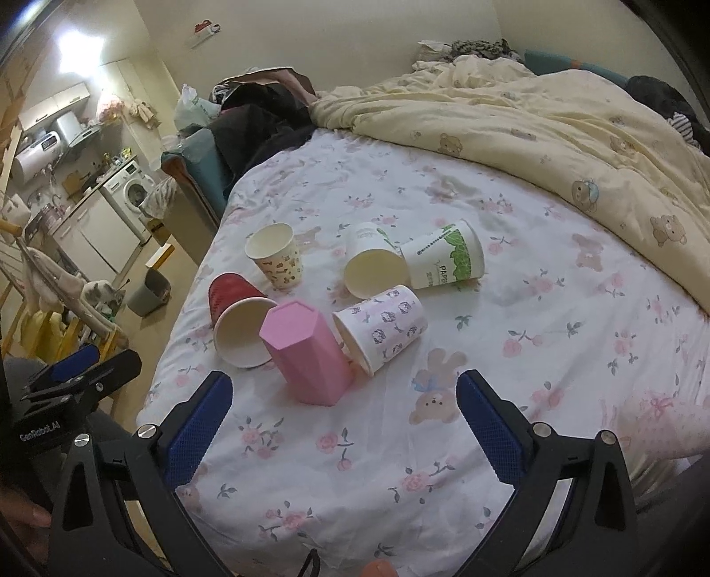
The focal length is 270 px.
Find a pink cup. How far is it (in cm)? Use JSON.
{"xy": [304, 349], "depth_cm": 20.3}
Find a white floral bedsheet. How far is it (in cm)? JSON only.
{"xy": [570, 325], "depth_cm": 21.0}
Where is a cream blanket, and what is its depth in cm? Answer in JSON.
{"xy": [536, 137], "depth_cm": 34.7}
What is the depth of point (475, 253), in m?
0.26
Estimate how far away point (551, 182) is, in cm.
30.8
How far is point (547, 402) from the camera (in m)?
0.17
